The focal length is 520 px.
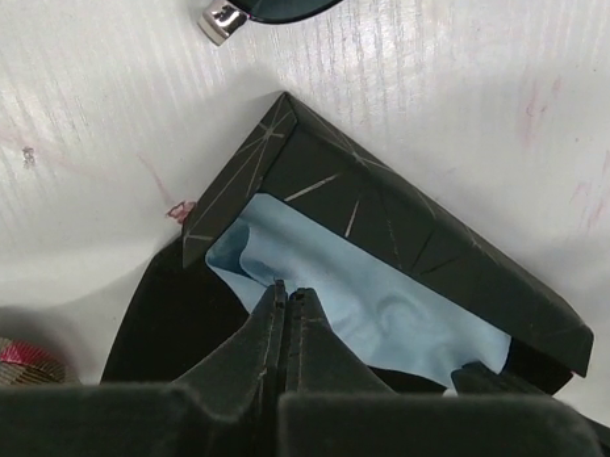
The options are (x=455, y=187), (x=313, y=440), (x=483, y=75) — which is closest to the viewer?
(x=313, y=440)

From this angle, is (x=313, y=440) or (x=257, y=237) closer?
(x=313, y=440)

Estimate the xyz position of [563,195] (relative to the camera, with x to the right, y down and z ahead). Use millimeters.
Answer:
(99, -13, 194)

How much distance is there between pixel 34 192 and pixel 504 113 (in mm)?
148

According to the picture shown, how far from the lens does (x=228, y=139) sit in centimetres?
15.3

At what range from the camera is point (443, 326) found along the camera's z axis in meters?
0.20

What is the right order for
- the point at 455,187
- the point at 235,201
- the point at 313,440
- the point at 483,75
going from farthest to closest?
the point at 455,187
the point at 483,75
the point at 235,201
the point at 313,440

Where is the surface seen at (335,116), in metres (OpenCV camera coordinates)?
(0.009, -0.034, 0.156)

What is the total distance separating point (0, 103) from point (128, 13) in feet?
0.14

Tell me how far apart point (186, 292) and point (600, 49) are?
0.16 meters

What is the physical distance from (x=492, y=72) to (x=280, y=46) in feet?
0.22

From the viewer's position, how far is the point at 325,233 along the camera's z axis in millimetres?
170

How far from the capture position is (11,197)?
0.491 ft

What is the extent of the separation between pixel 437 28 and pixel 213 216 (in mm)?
84

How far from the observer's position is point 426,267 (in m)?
0.16

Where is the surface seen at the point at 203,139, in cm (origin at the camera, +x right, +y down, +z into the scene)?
(-3.0, -2.6, 15.2)

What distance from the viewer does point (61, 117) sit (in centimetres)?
14.0

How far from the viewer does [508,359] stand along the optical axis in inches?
8.22

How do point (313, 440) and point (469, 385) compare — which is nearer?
point (313, 440)

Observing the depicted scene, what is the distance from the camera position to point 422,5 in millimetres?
143

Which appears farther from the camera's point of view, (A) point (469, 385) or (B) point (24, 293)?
(A) point (469, 385)

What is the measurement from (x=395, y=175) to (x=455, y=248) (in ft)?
0.10

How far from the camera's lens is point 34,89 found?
134mm
